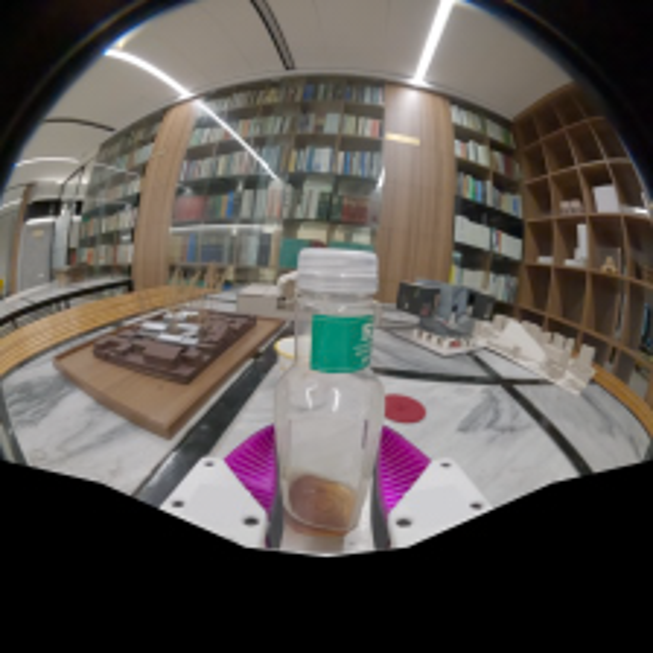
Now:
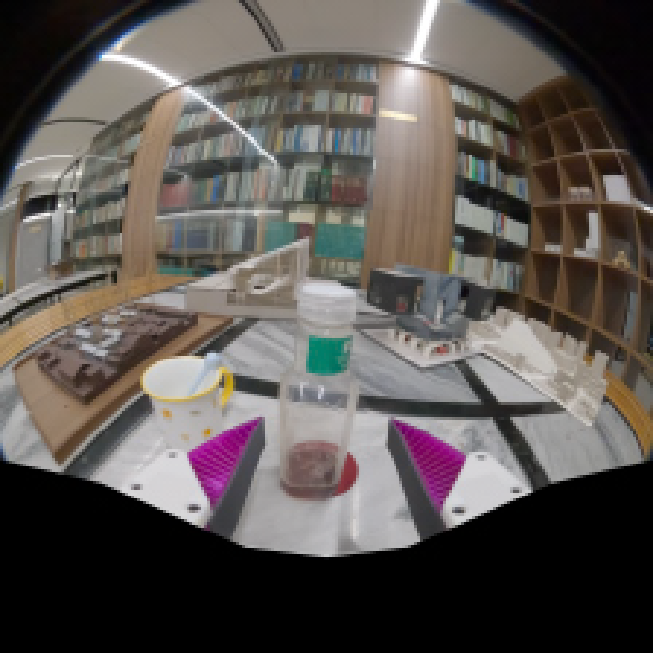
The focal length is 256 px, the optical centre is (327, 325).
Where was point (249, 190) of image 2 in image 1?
[263, 208]
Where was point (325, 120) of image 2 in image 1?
[335, 143]
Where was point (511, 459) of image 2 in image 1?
[518, 407]
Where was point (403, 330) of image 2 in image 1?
[425, 330]
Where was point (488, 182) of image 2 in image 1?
[485, 201]
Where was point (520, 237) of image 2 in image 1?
[514, 251]
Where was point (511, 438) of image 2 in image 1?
[516, 396]
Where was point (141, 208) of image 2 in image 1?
[153, 219]
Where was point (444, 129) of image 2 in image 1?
[445, 152]
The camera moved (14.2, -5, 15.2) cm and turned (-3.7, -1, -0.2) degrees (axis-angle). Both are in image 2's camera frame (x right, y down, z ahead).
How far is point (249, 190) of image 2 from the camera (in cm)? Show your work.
In image 1: (263, 208)
Lens distortion: too large to triangulate
Depth ≈ 203.1 cm
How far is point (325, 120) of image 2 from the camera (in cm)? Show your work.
In image 1: (335, 143)
Lens distortion: too large to triangulate
Depth ≈ 176.3 cm
